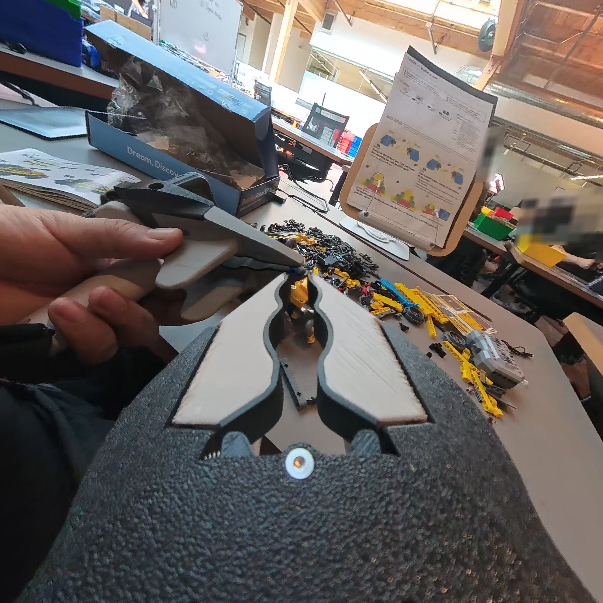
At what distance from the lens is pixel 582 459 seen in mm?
334

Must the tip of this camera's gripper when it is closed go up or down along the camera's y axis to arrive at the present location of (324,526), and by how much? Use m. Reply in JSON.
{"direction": "down", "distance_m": 0.053}

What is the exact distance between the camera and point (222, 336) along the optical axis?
0.090m

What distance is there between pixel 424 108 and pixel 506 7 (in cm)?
498.6

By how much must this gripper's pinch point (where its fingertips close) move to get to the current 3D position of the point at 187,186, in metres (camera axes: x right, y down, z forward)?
(-0.102, -0.090, 0.075)

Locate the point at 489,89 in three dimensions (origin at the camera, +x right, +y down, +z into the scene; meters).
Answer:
(3.690, -4.165, 4.966)

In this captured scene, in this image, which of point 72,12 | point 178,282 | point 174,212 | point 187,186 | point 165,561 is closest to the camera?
point 165,561

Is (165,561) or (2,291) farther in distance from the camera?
(2,291)

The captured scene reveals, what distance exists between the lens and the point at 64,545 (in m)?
0.044

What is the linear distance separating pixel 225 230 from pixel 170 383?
3.82 inches

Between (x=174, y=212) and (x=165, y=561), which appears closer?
(x=165, y=561)

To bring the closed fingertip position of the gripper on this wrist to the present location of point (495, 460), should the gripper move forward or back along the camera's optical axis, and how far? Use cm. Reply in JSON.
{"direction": "back", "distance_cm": 9.7}

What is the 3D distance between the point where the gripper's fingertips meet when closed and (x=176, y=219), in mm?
84

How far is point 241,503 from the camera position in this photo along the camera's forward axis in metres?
0.046

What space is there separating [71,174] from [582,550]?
2.391 ft

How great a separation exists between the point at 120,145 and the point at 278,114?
15.552 ft

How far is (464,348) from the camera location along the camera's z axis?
42.5cm

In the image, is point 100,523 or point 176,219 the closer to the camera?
point 100,523

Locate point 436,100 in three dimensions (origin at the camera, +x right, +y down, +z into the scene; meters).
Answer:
(0.346, -0.518, 0.650)

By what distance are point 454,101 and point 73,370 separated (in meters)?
0.956

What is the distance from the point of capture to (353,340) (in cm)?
8.9

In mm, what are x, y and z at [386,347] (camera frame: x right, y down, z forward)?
(29, 16, 86)

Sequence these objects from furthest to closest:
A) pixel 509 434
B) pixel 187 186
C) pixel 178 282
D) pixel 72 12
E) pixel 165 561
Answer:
pixel 72 12, pixel 509 434, pixel 187 186, pixel 178 282, pixel 165 561

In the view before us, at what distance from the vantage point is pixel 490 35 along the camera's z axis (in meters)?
4.253

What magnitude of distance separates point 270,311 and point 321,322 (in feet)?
0.068

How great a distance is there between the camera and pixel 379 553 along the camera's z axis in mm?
40

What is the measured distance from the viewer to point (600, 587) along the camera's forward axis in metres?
0.213
